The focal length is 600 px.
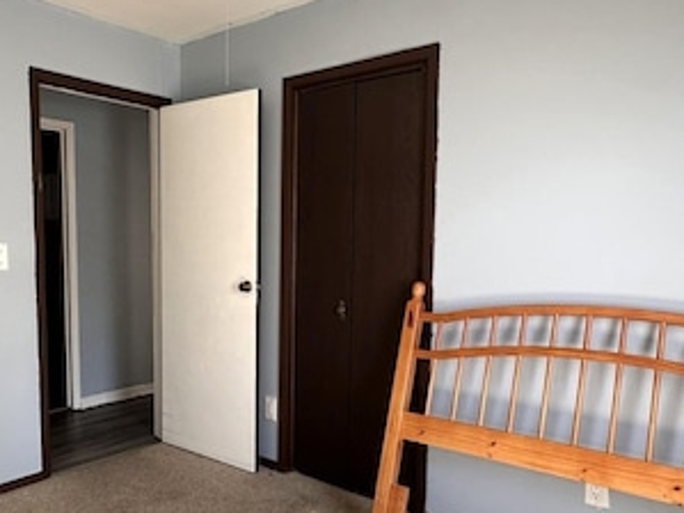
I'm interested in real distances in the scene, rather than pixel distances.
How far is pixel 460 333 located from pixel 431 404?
333 millimetres

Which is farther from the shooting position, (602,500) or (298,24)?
(298,24)

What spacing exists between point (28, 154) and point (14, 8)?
0.66 meters

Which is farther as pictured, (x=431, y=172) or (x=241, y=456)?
(x=241, y=456)

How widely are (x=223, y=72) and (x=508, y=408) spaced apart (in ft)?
7.38

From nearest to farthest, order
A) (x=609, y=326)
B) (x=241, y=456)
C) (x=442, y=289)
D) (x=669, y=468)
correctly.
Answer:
(x=669, y=468) < (x=609, y=326) < (x=442, y=289) < (x=241, y=456)

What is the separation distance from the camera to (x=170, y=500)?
8.60 feet

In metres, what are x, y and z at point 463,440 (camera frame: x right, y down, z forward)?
(0.41, 0.66, 2.15)

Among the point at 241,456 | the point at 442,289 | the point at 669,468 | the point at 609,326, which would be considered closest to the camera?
the point at 669,468

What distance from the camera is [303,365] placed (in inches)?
118

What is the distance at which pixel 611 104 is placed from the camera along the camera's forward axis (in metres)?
2.19

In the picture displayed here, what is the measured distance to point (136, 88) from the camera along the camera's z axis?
324 cm

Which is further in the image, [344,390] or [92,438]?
[92,438]

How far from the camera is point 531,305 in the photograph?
7.33 feet

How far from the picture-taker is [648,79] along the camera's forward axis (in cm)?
213

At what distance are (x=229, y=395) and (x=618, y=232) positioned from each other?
6.51ft

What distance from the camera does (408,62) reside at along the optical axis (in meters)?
2.61

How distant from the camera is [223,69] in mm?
3267

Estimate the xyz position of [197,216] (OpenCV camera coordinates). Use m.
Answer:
(-0.81, -0.21, 3.20)

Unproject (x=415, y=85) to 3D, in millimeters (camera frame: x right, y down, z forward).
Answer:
(284, -711, 2641)

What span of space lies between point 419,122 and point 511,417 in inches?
49.4

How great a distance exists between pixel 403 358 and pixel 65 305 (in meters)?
2.84

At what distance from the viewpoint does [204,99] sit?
10.4ft
